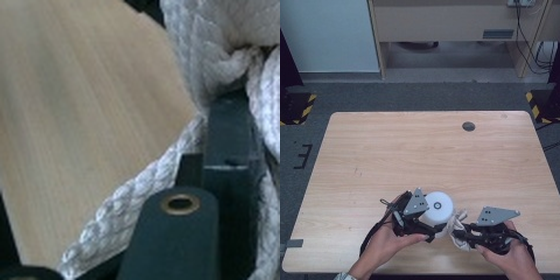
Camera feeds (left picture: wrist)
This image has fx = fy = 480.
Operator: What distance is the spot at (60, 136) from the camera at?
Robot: Somewhere near 0.228 meters.
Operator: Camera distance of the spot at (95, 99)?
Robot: I'd say 0.234 meters.
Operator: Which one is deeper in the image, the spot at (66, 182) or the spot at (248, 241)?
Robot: The spot at (66, 182), by depth.
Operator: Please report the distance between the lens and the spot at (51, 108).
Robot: Its depth is about 0.240 meters.
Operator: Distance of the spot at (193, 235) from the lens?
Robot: Close to 0.064 meters.
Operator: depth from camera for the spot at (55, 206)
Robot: Approximately 0.207 meters.
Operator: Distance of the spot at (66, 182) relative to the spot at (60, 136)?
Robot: About 0.026 meters.
